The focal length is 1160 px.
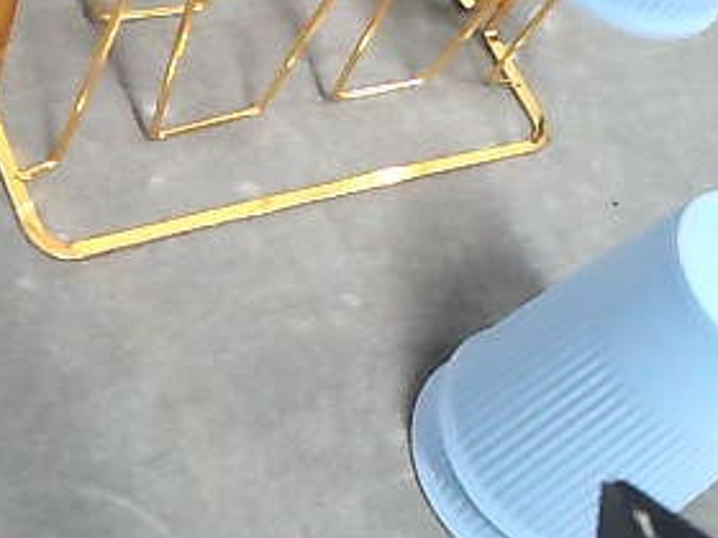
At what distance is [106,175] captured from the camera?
1.298ft

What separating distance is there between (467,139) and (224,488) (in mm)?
192

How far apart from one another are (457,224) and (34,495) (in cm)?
19.7

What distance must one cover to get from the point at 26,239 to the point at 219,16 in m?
0.14

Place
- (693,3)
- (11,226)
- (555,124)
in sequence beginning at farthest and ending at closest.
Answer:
1. (555,124)
2. (11,226)
3. (693,3)

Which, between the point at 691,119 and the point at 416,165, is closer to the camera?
the point at 416,165

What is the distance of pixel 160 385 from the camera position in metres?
0.36

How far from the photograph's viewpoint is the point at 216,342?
38.1 cm

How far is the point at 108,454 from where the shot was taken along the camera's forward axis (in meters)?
0.35

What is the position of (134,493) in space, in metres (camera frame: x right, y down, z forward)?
(-0.067, 0.067, 0.344)

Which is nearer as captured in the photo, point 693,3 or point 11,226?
point 693,3

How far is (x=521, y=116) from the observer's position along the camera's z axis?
499mm

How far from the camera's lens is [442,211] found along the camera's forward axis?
45.3 centimetres

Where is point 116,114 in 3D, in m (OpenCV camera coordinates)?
(-0.086, -0.055, 0.410)

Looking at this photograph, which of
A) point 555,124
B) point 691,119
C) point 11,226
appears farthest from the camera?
point 691,119

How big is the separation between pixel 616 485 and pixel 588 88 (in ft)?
1.37

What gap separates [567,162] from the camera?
0.50m

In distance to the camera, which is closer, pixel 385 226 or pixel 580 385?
pixel 580 385

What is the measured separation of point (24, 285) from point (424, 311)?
0.14 m

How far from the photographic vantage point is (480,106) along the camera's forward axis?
0.49m

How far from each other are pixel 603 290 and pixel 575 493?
0.06 m

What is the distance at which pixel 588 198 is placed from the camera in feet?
1.61

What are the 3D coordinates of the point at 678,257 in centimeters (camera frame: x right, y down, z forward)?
(8.0, -0.3, 30.0)
